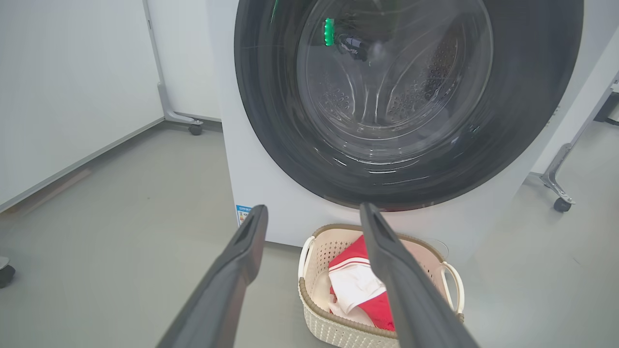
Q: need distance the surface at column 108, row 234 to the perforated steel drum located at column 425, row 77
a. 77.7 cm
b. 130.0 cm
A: a.
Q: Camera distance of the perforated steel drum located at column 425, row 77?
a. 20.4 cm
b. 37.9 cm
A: b.
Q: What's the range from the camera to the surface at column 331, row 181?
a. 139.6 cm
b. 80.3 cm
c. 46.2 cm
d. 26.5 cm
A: c.
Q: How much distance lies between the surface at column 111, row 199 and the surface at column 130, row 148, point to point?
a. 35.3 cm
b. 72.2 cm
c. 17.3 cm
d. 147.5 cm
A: a.
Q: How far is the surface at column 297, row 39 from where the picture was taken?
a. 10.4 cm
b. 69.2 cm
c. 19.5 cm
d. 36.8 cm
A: d.
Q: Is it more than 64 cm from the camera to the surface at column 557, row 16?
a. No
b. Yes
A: a.
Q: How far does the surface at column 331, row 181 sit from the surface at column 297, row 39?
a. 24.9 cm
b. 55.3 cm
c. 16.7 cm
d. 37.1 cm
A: a.
